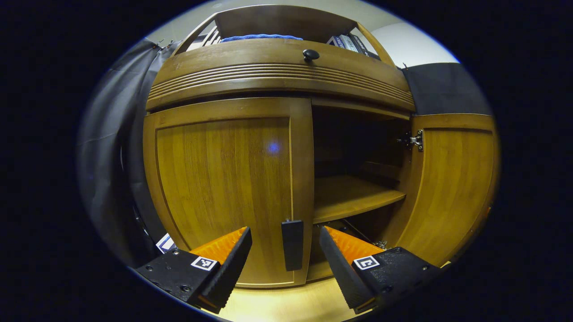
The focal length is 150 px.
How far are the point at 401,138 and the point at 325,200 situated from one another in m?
0.259

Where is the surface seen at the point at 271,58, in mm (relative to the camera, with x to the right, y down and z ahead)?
(-24, -187, 167)

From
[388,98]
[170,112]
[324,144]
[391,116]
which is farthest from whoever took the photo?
[324,144]

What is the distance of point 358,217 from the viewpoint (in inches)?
19.86

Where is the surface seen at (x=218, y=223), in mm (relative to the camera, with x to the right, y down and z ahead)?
(-109, 110, 193)

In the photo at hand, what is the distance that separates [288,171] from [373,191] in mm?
260

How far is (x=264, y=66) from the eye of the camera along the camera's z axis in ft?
0.548

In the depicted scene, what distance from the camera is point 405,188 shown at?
0.262m

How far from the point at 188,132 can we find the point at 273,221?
7.84 inches

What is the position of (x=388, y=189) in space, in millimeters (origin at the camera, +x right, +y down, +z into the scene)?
(276, 80, 309)

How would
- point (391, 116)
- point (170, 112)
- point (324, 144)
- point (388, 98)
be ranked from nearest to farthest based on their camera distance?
point (170, 112) → point (388, 98) → point (391, 116) → point (324, 144)

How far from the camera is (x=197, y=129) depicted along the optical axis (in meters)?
0.166

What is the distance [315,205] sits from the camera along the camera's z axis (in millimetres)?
273

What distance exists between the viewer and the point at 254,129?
7.18 inches

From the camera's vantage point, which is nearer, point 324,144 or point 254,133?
point 254,133

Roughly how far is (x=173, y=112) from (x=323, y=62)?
25.8cm

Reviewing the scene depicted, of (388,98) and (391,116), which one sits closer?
(388,98)

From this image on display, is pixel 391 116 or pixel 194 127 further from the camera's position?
pixel 391 116

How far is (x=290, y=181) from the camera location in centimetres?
20.5

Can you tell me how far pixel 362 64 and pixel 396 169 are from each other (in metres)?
0.298

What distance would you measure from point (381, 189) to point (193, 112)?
44.9 centimetres

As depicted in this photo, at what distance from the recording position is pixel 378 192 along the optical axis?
0.303m

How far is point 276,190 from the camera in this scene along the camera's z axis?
0.665ft
